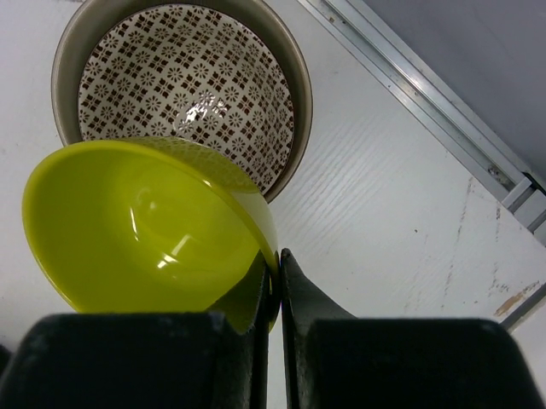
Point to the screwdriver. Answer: no screwdriver in view
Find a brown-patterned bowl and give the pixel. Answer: 188,77
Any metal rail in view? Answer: yes
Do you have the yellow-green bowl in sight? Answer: yes
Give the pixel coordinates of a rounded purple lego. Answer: not in the image
